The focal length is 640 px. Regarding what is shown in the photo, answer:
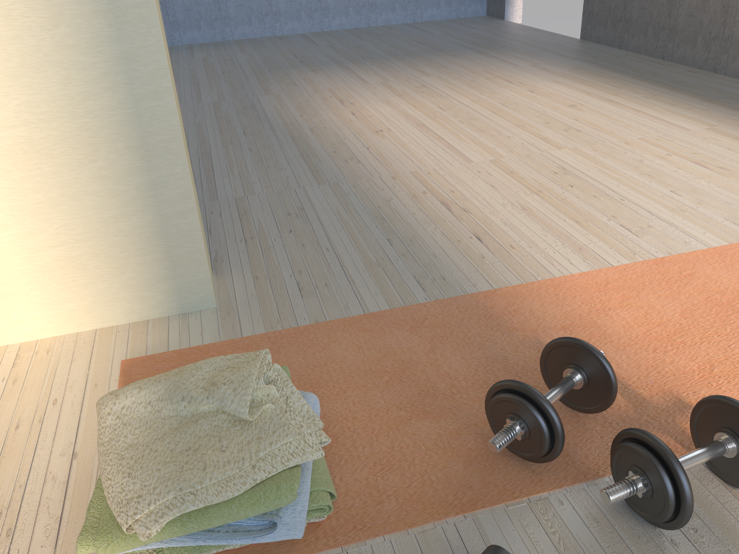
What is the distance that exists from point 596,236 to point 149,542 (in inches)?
64.9

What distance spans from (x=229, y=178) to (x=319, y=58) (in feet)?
9.15

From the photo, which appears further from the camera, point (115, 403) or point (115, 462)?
point (115, 403)

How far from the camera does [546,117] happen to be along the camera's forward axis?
336 centimetres

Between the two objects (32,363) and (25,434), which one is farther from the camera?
(32,363)

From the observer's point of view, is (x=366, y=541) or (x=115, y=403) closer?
(x=366, y=541)

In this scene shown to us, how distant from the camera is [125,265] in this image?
172 centimetres

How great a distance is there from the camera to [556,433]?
1.16 m

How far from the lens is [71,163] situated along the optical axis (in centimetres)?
156

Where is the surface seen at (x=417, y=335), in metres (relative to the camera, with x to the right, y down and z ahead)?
(0.12, 0.15, 1.66)

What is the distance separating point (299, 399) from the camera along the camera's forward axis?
122cm

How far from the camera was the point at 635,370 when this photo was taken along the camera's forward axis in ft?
4.87

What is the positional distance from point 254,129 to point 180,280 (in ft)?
6.19

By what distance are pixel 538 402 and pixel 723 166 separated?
195 cm

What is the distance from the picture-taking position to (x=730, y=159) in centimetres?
267

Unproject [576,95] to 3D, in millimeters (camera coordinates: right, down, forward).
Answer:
(1206, -1058, 3732)

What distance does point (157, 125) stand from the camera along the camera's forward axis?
1574mm

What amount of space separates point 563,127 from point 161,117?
7.31 ft

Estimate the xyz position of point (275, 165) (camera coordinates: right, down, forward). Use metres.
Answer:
(-0.43, -0.51, 2.92)

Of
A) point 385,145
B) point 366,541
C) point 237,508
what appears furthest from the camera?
point 385,145

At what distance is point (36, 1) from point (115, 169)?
40 centimetres

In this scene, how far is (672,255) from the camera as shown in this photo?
6.43 ft

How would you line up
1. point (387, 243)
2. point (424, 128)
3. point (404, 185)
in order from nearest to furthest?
point (387, 243) → point (404, 185) → point (424, 128)
